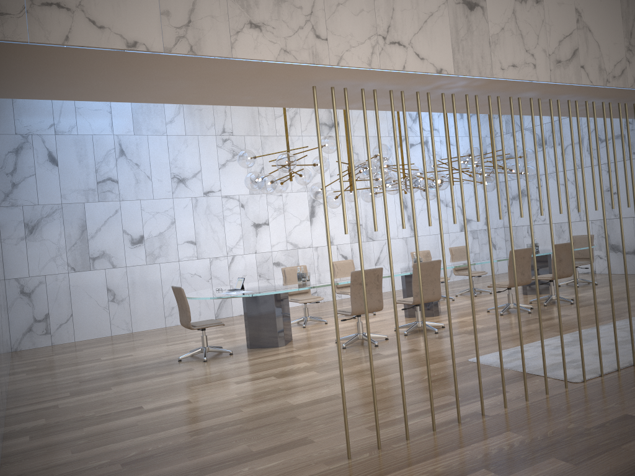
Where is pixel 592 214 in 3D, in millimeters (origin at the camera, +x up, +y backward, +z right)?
(555, -12791, 6397)

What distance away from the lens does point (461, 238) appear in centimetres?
1438

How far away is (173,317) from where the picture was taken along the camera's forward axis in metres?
10.8

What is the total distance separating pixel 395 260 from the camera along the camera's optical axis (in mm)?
13340

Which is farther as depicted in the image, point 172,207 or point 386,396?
point 172,207

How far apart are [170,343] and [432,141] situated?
6.23m

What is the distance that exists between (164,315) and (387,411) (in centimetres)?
713

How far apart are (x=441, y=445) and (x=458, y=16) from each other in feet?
9.69

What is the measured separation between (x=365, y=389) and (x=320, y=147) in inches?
102

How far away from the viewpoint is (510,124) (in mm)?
14649

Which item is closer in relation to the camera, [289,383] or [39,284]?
[289,383]

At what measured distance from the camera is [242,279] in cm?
776

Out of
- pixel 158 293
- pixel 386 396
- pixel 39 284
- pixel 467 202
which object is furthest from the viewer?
pixel 467 202

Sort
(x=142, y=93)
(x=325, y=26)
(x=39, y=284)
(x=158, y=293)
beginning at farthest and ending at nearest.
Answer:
(x=158, y=293) > (x=39, y=284) > (x=142, y=93) > (x=325, y=26)

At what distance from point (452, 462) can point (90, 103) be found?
931 centimetres

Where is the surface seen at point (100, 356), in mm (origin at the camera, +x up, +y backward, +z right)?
(-1771, -8243, -3258)

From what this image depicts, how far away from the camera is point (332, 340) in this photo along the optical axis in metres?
7.72

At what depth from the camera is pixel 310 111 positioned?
40.7 ft

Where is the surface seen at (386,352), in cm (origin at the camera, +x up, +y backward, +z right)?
(-138, -662, 82)

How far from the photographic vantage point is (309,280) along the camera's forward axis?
8202mm

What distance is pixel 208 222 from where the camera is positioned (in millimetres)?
11170

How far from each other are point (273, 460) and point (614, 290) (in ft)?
27.5
